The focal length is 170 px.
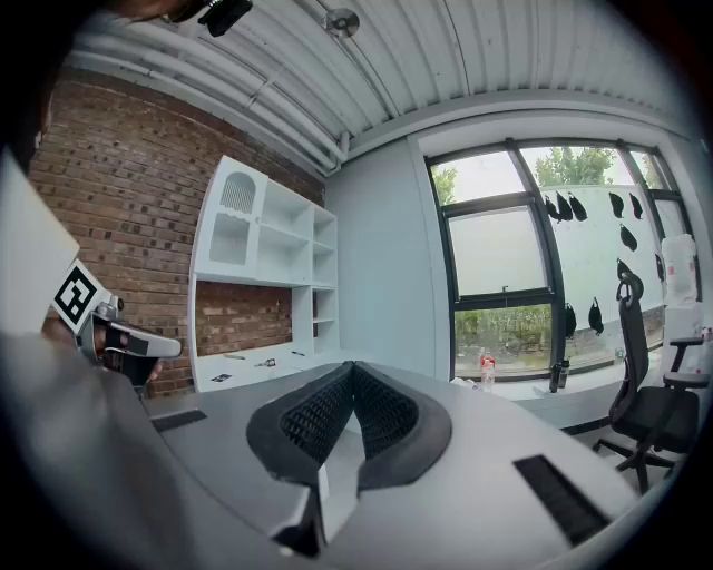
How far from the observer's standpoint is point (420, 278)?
1.191 metres

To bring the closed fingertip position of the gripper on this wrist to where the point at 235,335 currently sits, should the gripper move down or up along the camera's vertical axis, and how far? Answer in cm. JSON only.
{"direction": "down", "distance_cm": 31.2}

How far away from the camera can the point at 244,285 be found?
1.041 meters

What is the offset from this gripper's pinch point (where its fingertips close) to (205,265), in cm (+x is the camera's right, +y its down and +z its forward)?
(-66.6, -12.0, 49.8)

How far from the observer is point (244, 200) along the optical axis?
77.9cm

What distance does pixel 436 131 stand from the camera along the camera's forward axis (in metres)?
1.199

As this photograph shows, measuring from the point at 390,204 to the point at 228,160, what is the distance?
1235 millimetres

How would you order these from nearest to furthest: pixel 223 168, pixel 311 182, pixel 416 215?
1. pixel 223 168
2. pixel 416 215
3. pixel 311 182

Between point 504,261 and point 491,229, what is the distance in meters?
0.286

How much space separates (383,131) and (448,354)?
6.873ft

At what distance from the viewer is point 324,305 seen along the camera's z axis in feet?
4.664

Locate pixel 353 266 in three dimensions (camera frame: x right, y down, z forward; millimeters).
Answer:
(-15, -124, 1492)

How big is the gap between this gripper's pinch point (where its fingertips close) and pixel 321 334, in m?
1.397

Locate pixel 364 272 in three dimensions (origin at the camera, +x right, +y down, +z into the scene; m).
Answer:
(0.081, -0.071, 1.428)

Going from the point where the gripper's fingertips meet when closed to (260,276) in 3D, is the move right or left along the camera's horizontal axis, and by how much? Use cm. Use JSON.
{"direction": "left", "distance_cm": 51.6}

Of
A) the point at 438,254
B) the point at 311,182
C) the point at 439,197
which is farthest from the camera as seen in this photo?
the point at 311,182

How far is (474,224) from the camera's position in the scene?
1255 millimetres

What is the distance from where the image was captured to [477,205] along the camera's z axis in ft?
4.004

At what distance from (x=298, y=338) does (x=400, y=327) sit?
30.57 inches

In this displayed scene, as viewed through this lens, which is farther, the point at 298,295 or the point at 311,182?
the point at 311,182

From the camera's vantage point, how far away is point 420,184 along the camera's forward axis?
126.1 centimetres

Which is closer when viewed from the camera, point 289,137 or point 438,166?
point 289,137

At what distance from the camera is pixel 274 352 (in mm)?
1076

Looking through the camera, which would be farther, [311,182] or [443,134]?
[311,182]

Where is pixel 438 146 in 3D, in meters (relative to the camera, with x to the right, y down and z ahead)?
(0.848, -1.373, 1.340)

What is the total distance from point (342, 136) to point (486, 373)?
2627 mm

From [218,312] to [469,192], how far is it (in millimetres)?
2222
